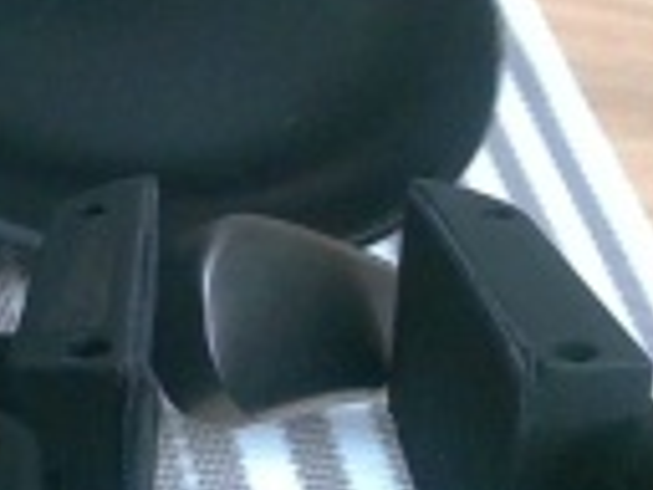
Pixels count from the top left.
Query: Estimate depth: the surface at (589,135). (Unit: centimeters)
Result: 33 cm
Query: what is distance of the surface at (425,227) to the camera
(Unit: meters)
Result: 0.10 m
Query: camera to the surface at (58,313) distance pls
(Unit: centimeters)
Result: 8 cm
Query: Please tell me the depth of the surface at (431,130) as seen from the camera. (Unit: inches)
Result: 10 in
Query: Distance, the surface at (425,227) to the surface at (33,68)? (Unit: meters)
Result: 0.15 m
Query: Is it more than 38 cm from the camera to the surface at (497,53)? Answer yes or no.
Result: no
